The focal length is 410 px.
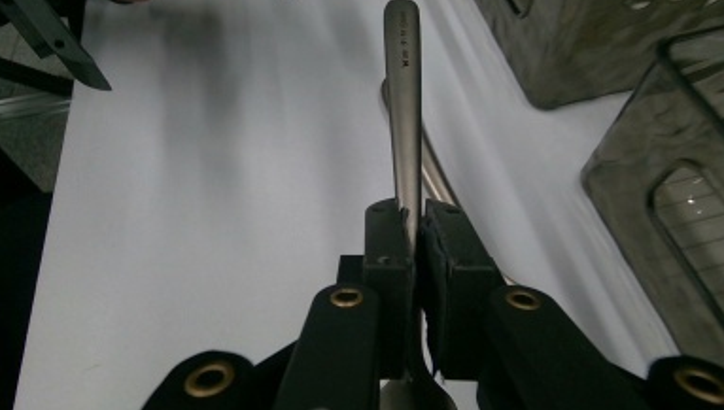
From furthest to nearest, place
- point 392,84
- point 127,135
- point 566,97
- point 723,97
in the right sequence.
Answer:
point 127,135, point 566,97, point 723,97, point 392,84

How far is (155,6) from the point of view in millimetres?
293

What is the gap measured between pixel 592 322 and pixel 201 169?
0.647 feet

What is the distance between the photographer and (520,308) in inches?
2.59

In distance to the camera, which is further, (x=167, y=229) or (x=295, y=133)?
(x=295, y=133)

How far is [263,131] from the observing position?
0.744ft

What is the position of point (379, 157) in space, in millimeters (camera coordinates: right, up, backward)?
(9, 24, -211)

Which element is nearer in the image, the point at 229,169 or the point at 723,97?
the point at 723,97

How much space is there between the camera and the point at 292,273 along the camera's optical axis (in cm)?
18.5

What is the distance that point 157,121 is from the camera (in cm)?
23.8

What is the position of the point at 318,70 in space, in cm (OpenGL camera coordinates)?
(-2.6, 8.0, -24.6)

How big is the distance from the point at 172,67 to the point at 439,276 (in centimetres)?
24.7

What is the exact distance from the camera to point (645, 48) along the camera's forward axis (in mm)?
186

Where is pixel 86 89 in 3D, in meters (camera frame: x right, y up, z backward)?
(-0.172, 0.072, -0.257)

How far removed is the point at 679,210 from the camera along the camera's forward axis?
0.443 feet

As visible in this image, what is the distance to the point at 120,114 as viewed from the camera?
24.4 cm

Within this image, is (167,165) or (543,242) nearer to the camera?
(543,242)

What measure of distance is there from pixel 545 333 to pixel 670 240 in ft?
0.382

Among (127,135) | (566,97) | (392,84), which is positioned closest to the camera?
(392,84)

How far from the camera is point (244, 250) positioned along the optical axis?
0.631ft

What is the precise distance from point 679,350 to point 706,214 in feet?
0.195

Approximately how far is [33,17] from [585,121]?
239 mm

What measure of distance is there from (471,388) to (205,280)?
0.122 metres
